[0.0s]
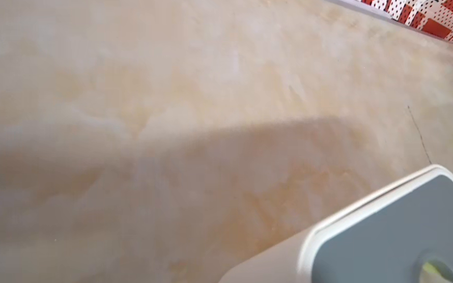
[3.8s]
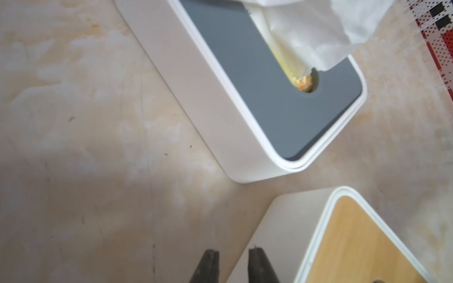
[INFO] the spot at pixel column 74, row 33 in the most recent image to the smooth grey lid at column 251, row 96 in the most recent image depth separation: 1.1 inches.
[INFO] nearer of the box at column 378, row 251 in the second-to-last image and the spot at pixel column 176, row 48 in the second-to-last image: The box at column 378, row 251 in the second-to-last image.
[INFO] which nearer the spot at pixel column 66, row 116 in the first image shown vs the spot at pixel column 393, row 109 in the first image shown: The spot at pixel column 66, row 116 in the first image shown.
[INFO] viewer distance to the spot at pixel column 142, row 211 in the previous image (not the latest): 5.8 inches.
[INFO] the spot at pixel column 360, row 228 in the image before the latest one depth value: 4.4 inches.
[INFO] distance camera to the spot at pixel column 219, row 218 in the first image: 6.3 inches.
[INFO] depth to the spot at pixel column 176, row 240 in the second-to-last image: 5.8 inches.
